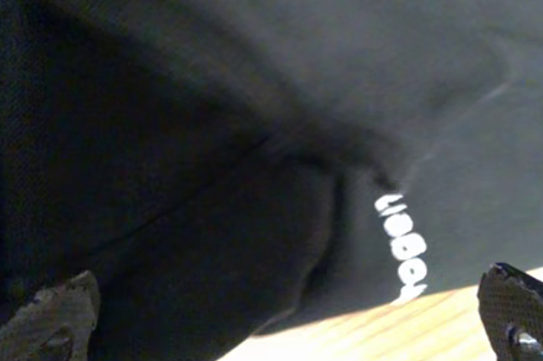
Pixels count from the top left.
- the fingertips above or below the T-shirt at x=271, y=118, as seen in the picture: below
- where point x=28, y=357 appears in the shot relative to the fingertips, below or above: below
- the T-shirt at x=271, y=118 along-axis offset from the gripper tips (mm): 60
